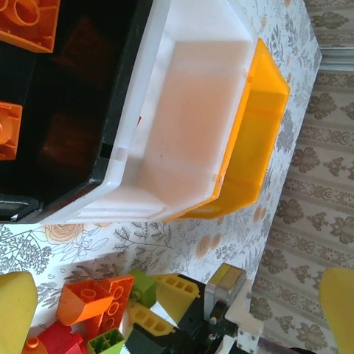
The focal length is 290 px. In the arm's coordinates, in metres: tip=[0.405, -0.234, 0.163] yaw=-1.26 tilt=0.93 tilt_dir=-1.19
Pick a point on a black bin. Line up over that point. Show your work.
Black bin: pixel (74, 110)
Where the gripper would land: (25, 201)
Error right in the image ≈ 0.030 m
Error up in the image ≈ 0.043 m
Image right, in the arm's axes = (cos(yaw), sin(yaw)) = (cos(-1.26), sin(-1.26)) = (0.306, -0.952)
Image up, in the arm's axes = (-sin(yaw), cos(yaw)) = (0.952, 0.306)
Move = error right * image right + error up * image up = 0.030 * (0.306, -0.952) + 0.043 * (0.952, 0.306) = (0.050, -0.015) m
Target = tip + move = (0.405, -0.234) + (0.050, -0.015) = (0.455, -0.249) m
Length of the move = sqrt(0.050^2 + (-0.015)^2) = 0.052 m
Lined up to begin with (within 0.02 m)? 0.052 >= 0.02, so no
